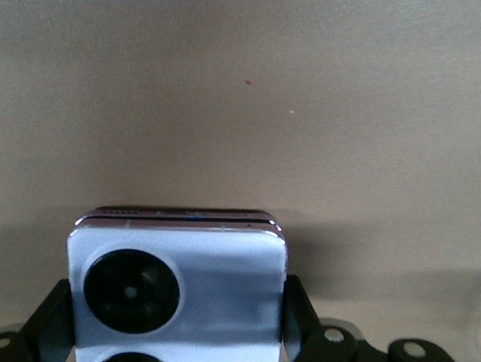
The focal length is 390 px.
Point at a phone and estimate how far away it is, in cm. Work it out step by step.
Pixel: (176, 288)
Endpoints: (72, 296), (282, 296)
Size in pixels = 282 - 72 = 210 px
Real size ~ 7.1 cm
Distance = focal length * real size / size in pixels = 390 * 7.1 / 210 = 13.2 cm
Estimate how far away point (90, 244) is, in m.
0.127
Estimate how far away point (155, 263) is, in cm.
12.5
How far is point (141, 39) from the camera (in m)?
0.114
